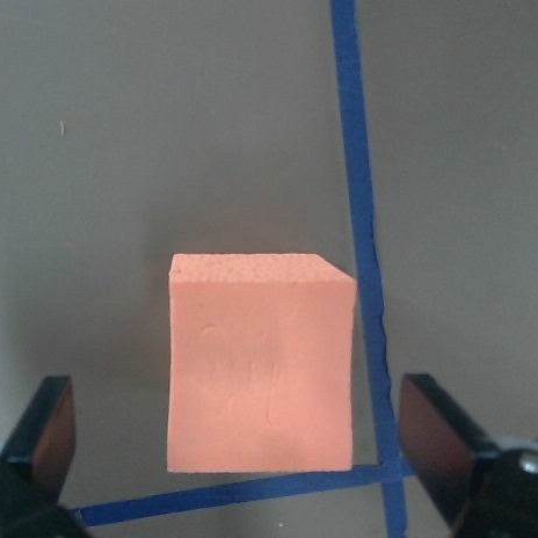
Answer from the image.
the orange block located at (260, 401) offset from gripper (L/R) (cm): right by 0.9
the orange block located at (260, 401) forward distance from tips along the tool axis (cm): 1.2
